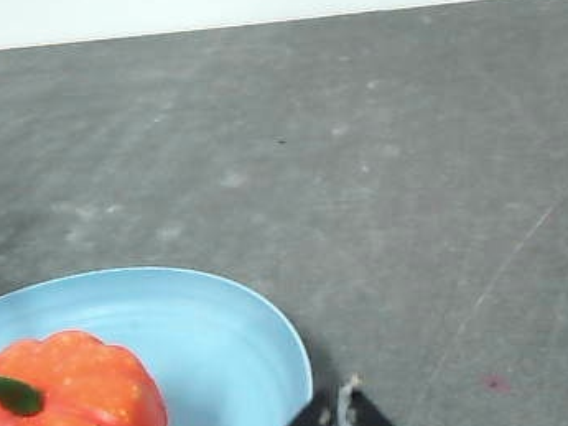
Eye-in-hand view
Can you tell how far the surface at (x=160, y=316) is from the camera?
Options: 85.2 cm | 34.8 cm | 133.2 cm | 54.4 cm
34.8 cm
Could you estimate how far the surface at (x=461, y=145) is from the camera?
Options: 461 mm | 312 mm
461 mm
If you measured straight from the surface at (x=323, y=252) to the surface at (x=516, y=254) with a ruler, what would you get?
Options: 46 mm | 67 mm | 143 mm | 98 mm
98 mm
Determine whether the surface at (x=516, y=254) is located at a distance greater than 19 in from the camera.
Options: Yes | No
No
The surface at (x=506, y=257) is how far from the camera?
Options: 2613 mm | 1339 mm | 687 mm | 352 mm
352 mm
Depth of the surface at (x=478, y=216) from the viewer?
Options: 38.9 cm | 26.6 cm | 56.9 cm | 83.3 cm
38.9 cm
